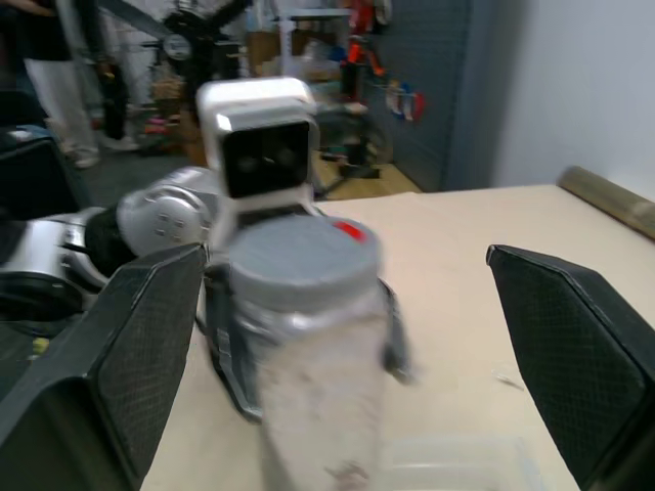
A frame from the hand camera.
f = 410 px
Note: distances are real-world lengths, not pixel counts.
How distant is the point at column 232, row 194 from the point at column 38, row 306?
Answer: 7.4 inches
How distant is the point at column 284, row 83 from the point at column 241, row 213?
Answer: 2.4 inches
How distant is the point at column 231, row 133 from the point at column 194, row 300?
Answer: 3.3 inches
How much distance separates the camera from the point at column 582, row 335?
Answer: 2.6 inches
The point at column 284, row 83 and the point at column 194, row 300: which one is nearer to the camera?
Answer: the point at column 194, row 300
Depth of the point at column 231, row 133 from the viewer?
Answer: 6.2 inches
Please tell me whether the point at column 241, row 213 or the point at column 38, row 306 is farther from the camera.
Answer: the point at column 38, row 306
